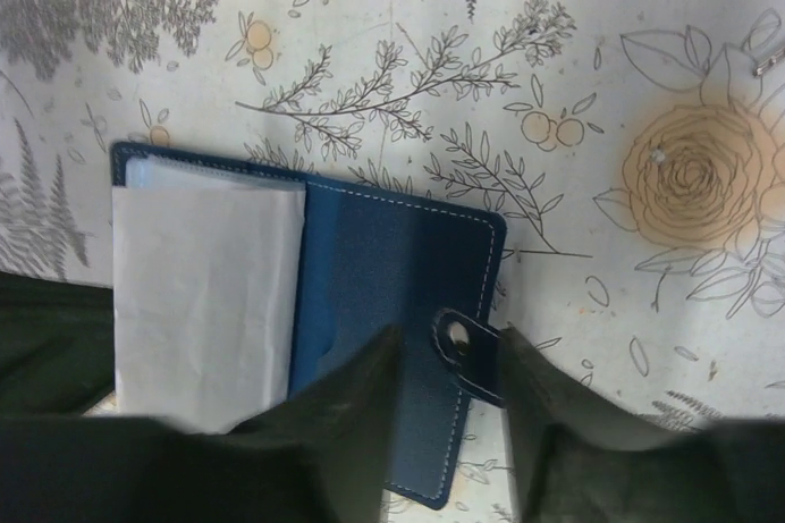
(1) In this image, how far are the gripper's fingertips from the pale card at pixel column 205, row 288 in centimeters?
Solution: ~7.9 centimeters.
